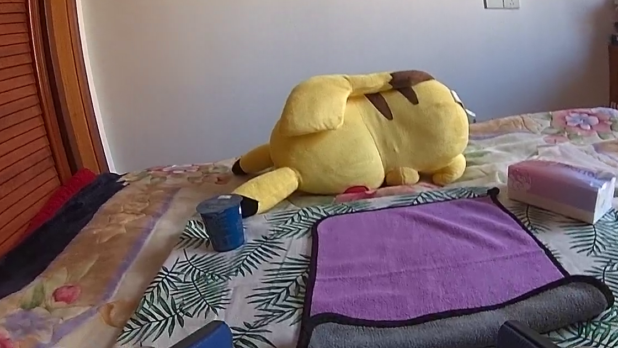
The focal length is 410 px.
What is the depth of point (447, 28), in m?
1.563
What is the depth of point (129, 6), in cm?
138.1
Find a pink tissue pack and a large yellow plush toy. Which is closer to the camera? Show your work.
Pink tissue pack: at (573, 191), depth ≈ 51.8 cm
Large yellow plush toy: at (374, 129), depth ≈ 73.0 cm
Compare the depths: 51.8 < 73.0
Answer: pink tissue pack
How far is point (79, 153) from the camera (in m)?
0.772
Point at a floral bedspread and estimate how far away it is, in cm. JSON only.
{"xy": [80, 306], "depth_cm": 44.4}
